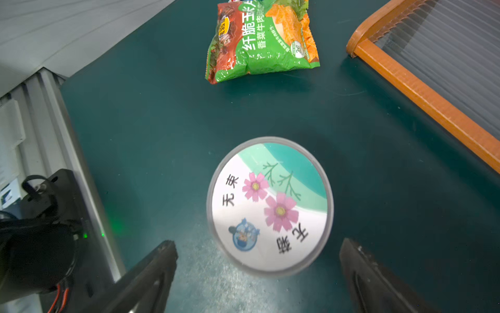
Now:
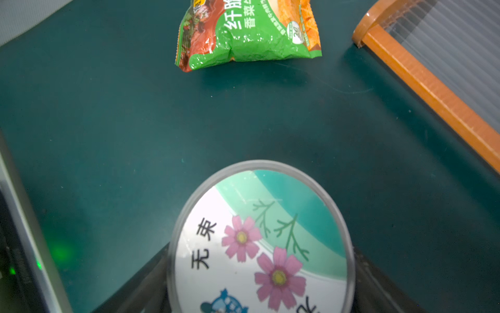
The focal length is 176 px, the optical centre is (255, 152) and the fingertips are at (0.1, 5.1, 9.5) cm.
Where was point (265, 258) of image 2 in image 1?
[271, 199]
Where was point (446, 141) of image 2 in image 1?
[432, 131]
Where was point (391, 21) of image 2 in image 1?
[380, 36]
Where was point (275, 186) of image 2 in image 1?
[278, 153]
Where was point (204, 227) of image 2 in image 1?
[231, 180]
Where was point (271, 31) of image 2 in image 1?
[278, 49]
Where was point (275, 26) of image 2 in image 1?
[281, 46]
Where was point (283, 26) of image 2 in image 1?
[287, 45]
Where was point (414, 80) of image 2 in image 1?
[398, 81]
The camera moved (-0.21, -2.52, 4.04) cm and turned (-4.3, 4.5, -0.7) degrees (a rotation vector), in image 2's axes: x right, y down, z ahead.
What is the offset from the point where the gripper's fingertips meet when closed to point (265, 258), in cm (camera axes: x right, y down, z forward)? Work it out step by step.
In image 1: (271, 199)
Lens distortion: small
Without the rotation = (271, 199) rotated by (4.3, -4.5, 0.7) degrees = (256, 185)
Disparity in y = 185 − 258 = -73 px
Pixels from centre = 185 − 152 = 33 px
Depth = (focal length × move down − pixels from centre × move ahead) ÷ disparity = (176 × (-2.52) − 33 × 4.04) ÷ (-73) = (-443.52 − 133.32) ÷ (-73) = -576.84 ÷ (-73) = 7.9 cm
Right of the camera ≈ 0.4 cm
Down from the camera ≈ 4.5 cm
From the fingertips = (right, down, depth) − fingertips = (0.4, 4.5, 7.9) − (0.1, 5.1, 9.5) = (0.3, -0.6, -1.6) cm
Between the fingers? maybe
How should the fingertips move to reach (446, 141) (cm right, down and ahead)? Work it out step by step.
In image 1: (432, 131)
Lens distortion: small
Without the rotation = (432, 131) rotated by (4.3, -4.5, 0.7) degrees = (408, 121)
Disparity in x = 408 − 446 = -38 px
Pixels from centre = 408 − 255 = 153 px
Depth = (focal length × move right − pixels from centre × move ahead) ÷ disparity = (176 × (-0.21) − 153 × 4.04) ÷ (-38) = (-36.96 − 618.12) ÷ (-38) = -655.08 ÷ (-38) = 17.2 cm
Right of the camera ≈ 18.7 cm
Down from the camera ≈ -0.9 cm
From the fingertips = (right, down, depth) − fingertips = (18.7, -0.9, 17.2) − (0.1, 5.1, 9.5) = (18.6, -6.0, 7.7) cm
Between the fingers? no
